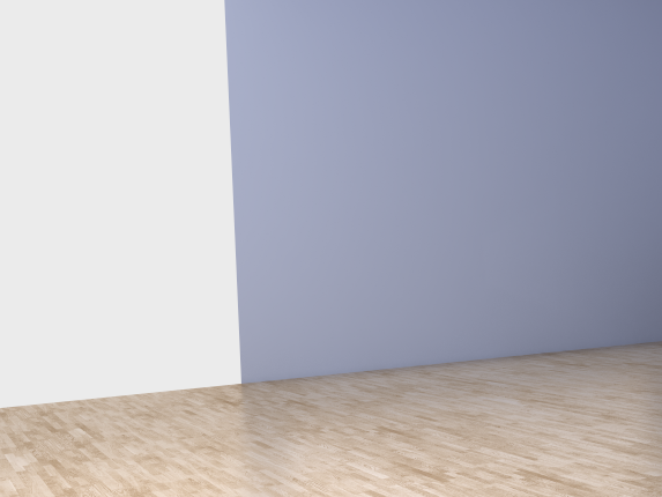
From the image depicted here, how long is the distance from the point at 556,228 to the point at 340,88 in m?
1.82

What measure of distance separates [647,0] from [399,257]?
2.78 m

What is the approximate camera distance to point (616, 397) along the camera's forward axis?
4721mm

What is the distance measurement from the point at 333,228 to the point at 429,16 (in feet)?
5.07

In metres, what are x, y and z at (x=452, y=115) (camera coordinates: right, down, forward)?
(0.80, -0.88, 6.70)

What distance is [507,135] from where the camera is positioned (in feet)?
22.5

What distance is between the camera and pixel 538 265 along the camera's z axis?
273 inches

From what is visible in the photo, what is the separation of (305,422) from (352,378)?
1.56m

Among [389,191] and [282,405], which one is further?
[389,191]

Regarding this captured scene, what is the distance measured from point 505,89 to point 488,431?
342cm

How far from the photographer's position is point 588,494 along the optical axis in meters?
2.89

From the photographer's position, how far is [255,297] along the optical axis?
20.2 feet

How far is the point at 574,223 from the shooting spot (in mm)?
7049

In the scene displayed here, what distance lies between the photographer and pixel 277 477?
11.1 ft

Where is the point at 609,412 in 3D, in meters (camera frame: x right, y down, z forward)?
(1.19, 0.70, 4.30)

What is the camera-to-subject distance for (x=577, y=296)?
7.04m

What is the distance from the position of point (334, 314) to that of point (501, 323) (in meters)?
1.22

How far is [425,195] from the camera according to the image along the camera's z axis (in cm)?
660

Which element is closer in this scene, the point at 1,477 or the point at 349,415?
the point at 1,477

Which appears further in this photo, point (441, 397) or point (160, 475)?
point (441, 397)

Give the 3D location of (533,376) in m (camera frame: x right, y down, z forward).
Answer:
(1.13, 0.72, 5.68)

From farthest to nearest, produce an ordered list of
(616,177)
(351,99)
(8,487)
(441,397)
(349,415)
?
(616,177) > (351,99) > (441,397) > (349,415) > (8,487)

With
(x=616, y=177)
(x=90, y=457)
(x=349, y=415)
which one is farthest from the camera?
(x=616, y=177)
